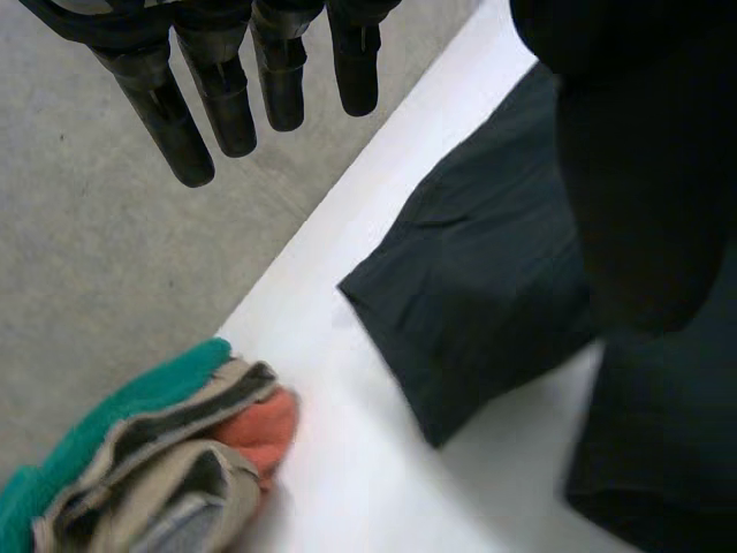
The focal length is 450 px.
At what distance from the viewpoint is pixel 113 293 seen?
0.628 metres

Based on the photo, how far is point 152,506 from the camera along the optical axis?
0.911 ft

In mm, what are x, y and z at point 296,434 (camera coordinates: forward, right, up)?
(362, -59, -124)

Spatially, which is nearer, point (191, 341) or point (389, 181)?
point (389, 181)

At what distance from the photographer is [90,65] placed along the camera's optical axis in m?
0.575

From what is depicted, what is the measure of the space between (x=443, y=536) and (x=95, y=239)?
1.938 ft

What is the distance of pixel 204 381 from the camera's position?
0.471 meters

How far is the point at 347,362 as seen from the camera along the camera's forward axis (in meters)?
0.375

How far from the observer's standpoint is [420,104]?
68.6 cm

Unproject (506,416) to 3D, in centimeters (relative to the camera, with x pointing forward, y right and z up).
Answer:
(24.1, 7.3, -7.3)

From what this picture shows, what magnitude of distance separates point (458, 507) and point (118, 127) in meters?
0.621

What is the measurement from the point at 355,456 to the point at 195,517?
4.11 inches

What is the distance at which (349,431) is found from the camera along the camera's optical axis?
12.59 inches

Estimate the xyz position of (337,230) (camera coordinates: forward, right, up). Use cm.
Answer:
(59.0, -4.1, 6.4)

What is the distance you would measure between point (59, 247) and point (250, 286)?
25.8 cm

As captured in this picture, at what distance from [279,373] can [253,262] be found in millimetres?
304

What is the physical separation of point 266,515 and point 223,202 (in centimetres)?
47.7

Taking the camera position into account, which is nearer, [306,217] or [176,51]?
[176,51]

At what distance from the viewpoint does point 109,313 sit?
63.0cm

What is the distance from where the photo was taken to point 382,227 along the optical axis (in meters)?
0.493
